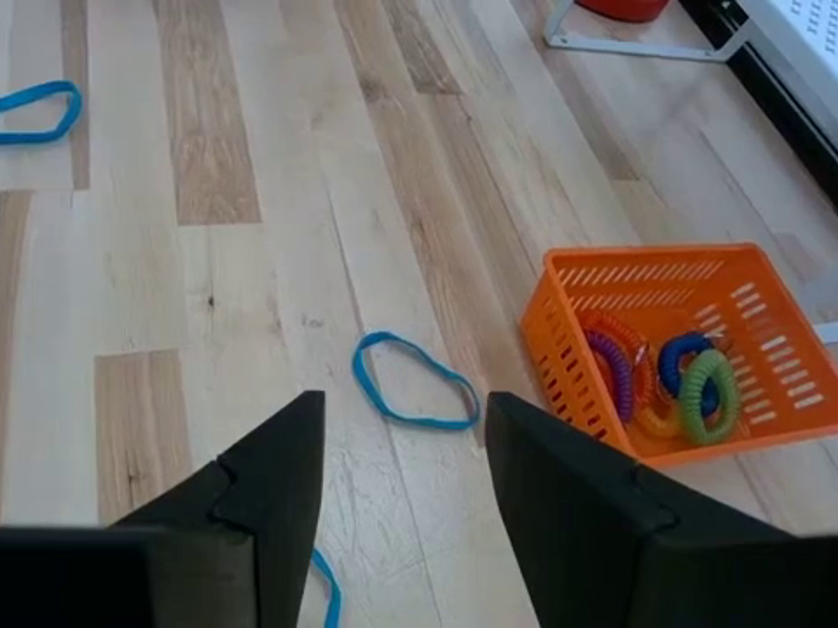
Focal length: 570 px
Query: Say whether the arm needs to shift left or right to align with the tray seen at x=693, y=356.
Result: Right.
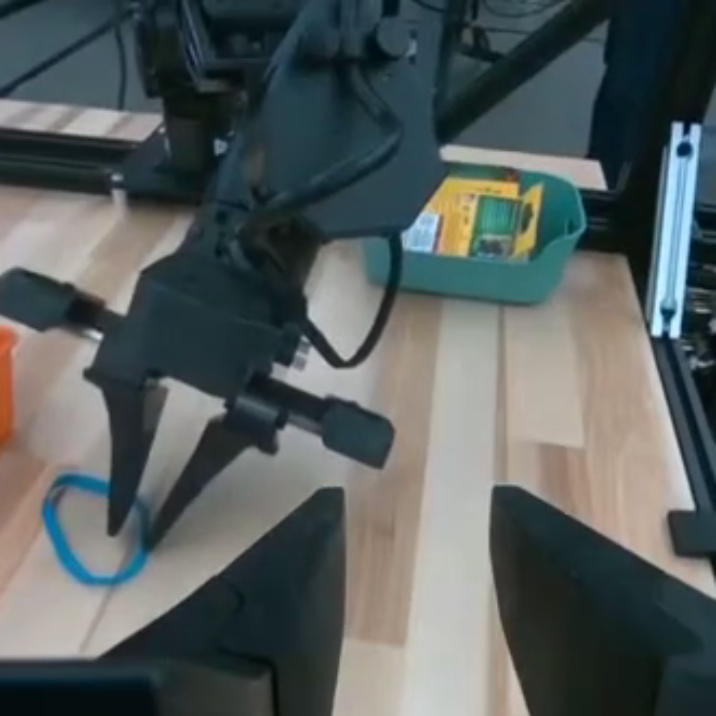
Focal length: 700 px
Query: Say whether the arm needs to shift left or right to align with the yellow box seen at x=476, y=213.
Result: Right.
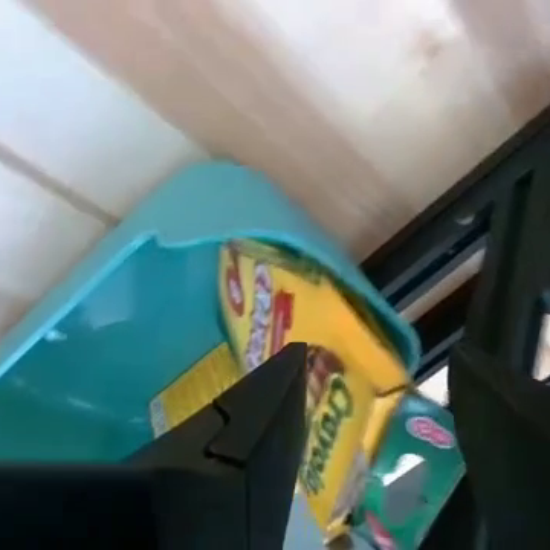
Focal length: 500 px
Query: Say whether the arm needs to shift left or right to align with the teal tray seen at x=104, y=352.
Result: Left.
